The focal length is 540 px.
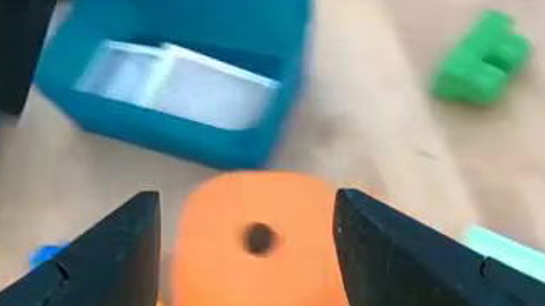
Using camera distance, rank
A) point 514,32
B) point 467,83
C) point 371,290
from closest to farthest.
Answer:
point 371,290 → point 467,83 → point 514,32

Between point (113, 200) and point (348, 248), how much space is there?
0.996 ft

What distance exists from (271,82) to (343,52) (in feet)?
0.24

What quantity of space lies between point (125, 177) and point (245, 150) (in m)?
0.10

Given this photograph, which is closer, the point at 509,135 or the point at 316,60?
the point at 509,135

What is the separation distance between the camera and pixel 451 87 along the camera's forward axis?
373 mm

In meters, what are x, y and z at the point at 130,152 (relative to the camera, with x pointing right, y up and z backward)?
(-0.108, 0.001, -0.397)

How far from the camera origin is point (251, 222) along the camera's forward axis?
266 millimetres

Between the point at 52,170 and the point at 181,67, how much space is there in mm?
129

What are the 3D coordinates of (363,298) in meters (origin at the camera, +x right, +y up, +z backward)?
(0.015, -0.024, -0.096)

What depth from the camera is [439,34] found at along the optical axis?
16.56 inches

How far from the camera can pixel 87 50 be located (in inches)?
16.36

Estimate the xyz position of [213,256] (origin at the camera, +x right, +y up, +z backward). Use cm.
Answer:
(-2.9, -4.9, -26.0)

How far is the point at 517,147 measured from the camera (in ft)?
1.19

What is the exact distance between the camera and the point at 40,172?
0.40 m

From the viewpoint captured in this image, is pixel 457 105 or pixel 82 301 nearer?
pixel 82 301

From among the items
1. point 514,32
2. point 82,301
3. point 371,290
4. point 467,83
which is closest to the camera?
point 82,301

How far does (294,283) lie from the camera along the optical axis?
249 mm

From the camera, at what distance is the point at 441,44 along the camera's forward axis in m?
0.41

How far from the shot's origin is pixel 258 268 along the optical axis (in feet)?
0.83

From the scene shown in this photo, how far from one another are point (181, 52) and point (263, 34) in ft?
0.21

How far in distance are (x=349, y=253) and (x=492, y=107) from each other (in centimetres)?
31.3

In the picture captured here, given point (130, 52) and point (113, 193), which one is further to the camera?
point (130, 52)
